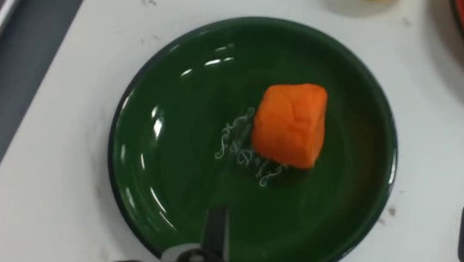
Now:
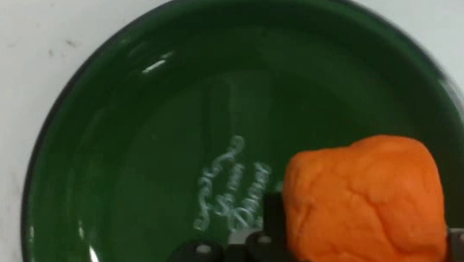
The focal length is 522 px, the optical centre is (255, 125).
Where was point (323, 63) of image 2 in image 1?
[310, 73]
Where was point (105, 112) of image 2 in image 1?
[173, 76]
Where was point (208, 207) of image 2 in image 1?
[225, 146]
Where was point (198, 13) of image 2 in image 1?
[242, 29]
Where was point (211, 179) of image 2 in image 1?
[230, 129]
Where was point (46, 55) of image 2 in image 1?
[139, 42]
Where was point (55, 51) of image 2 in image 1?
[145, 41]
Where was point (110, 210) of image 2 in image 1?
[163, 136]
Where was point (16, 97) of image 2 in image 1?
[114, 63]
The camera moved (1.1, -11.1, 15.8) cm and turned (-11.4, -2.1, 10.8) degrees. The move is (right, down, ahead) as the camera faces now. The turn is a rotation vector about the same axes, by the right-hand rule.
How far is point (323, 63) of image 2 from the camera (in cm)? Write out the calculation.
Same point in image 1: (310, 73)
Lens distortion: small
Without the rotation = (310, 73) rotated by (11.4, 2.1, -10.8) degrees = (311, -47)
Disparity in y = -47 - 63 = -110 px
Pixels from centre = -47 - 125 = -172 px
Depth = (focal length × move down - pixels from centre × move ahead) / disparity = (522 × (-11.1) - (-172) × 15.8) / (-110) = (-5794.2 - (-2717.6)) / (-110) = -3076.6 / (-110) = 28.0 cm
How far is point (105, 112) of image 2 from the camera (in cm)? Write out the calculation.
Same point in image 1: (173, 76)
Lens distortion: small
Without the rotation = (173, 76) rotated by (11.4, 2.1, -10.8) degrees = (172, -16)
Disparity in y = -16 - 112 = -128 px
Pixels from centre = -16 - 125 = -141 px
Depth = (focal length × move down - pixels from centre × move ahead) / disparity = (522 × (-11.1) - (-141) × 15.8) / (-128) = (-5794.2 - (-2227.8)) / (-128) = -3566.4 / (-128) = 27.9 cm
